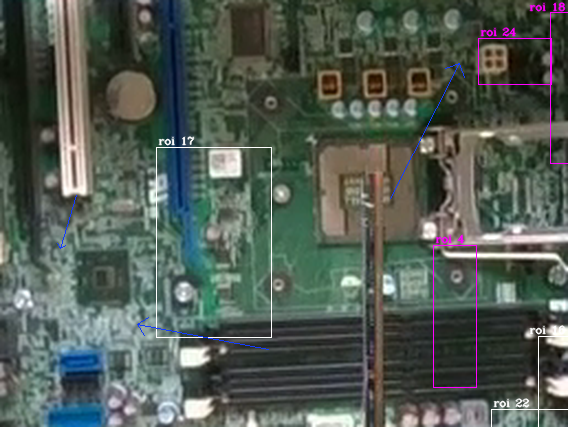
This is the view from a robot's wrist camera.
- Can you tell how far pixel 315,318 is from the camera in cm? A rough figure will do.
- 36 cm.
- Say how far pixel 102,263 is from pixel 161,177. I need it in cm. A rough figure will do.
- Best guess: 4 cm.
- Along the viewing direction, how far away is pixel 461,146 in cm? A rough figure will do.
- Estimated at 36 cm.
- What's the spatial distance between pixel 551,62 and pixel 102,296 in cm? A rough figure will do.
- They're about 21 cm apart.
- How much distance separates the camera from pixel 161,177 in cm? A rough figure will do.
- 36 cm, roughly.
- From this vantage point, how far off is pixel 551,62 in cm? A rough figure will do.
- It's 36 cm away.
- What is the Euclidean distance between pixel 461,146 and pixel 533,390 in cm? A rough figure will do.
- It's about 11 cm.
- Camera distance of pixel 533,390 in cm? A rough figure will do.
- Somewhere near 37 cm.
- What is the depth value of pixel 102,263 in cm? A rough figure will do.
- Its depth is about 36 cm.
